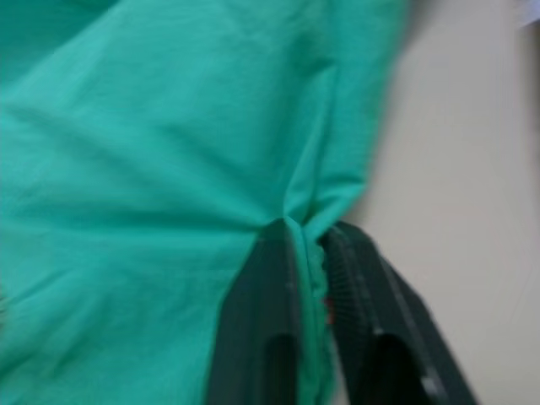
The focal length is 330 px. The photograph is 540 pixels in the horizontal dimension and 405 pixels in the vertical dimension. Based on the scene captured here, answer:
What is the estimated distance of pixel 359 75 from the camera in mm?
99

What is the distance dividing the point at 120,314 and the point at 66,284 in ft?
0.06

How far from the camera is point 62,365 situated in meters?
0.09

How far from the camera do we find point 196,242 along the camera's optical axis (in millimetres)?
96

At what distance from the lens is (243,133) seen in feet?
0.32

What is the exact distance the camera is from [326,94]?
0.10m

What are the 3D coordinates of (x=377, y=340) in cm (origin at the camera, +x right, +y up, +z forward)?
(2.0, -2.5, 6.0)

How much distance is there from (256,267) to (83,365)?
6.2 centimetres

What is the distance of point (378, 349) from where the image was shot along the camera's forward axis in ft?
0.20

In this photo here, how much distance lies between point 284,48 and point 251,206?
0.05 meters

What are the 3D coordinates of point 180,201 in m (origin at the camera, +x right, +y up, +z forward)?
(-0.026, 0.000, 0.096)

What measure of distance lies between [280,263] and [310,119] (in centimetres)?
4.6

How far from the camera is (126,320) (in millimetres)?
94

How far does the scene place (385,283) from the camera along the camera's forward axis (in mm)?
68

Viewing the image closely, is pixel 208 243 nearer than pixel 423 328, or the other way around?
pixel 423 328

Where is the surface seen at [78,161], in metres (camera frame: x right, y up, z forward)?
(-0.060, 0.013, 0.102)

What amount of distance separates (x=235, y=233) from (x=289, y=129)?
0.04m

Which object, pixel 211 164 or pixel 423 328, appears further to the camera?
pixel 211 164

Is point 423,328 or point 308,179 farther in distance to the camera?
point 308,179

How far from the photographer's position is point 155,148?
9.9 centimetres

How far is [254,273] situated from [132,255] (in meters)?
0.04
